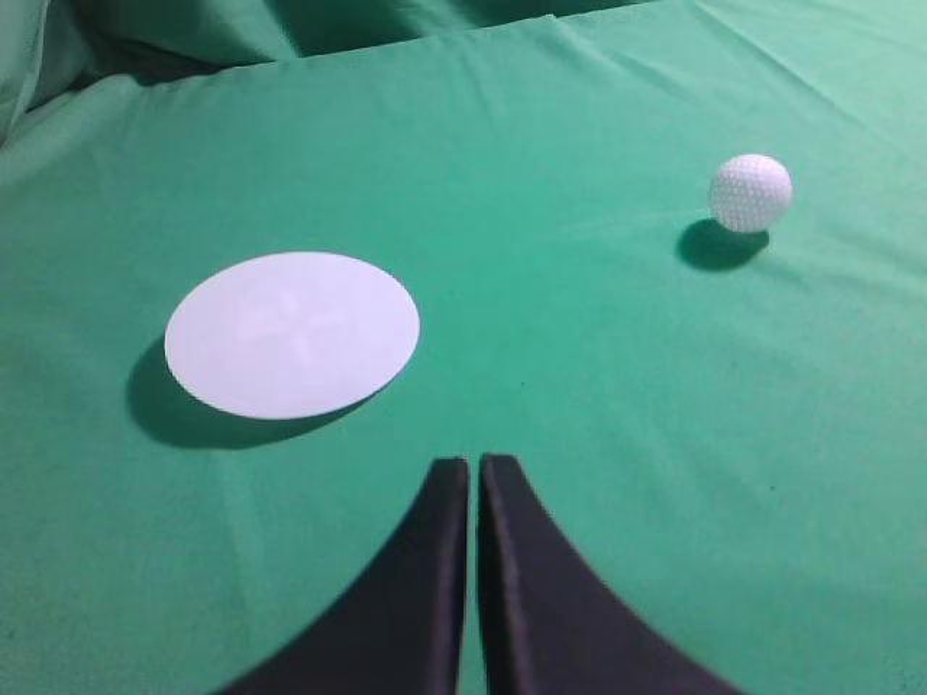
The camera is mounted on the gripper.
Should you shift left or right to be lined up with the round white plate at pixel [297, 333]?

Left

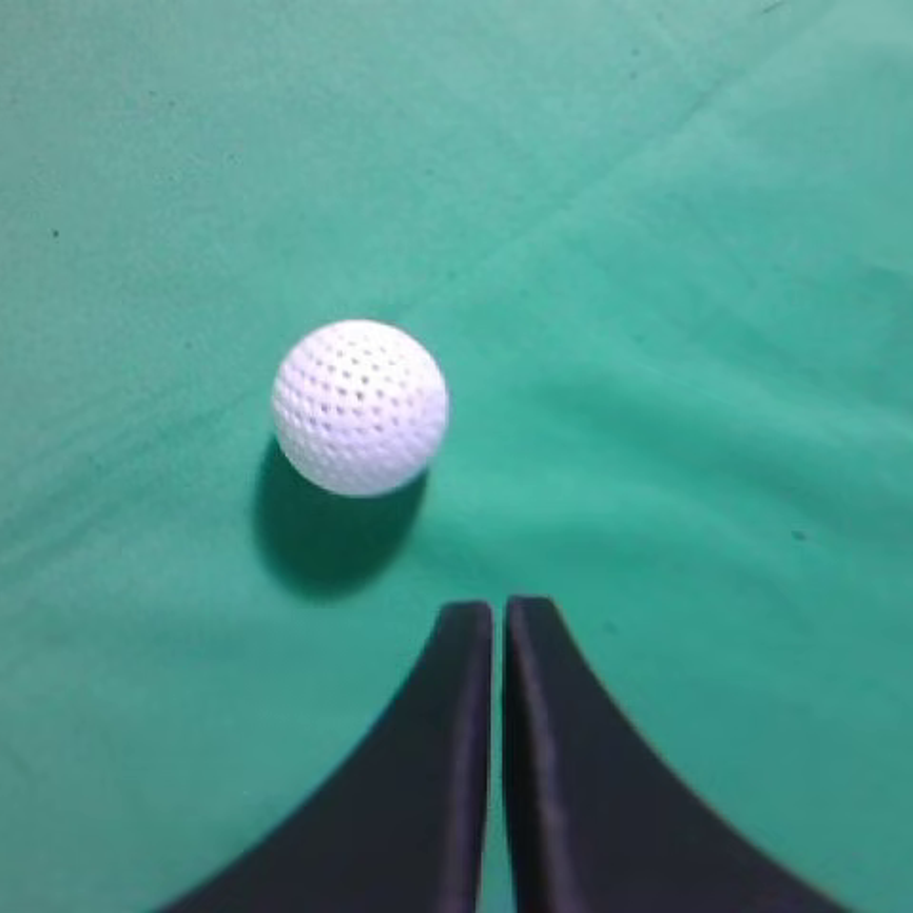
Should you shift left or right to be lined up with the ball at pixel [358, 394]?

Left

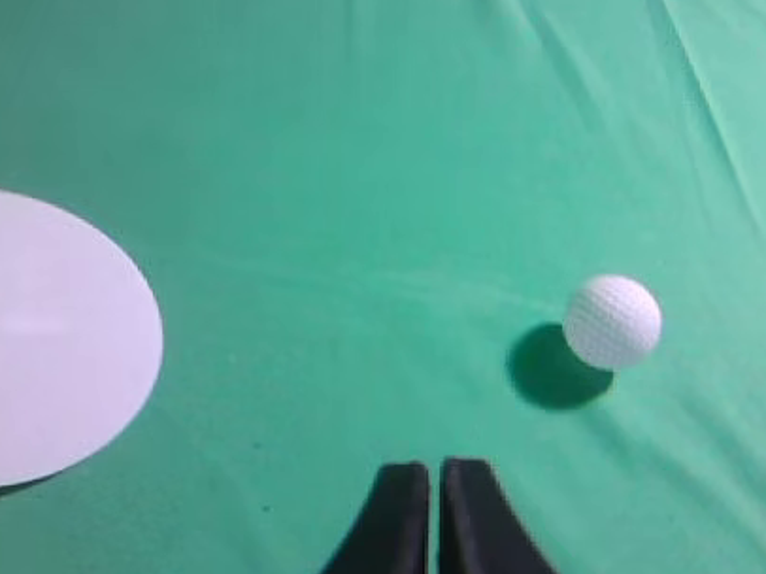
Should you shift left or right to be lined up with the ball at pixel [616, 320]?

Right

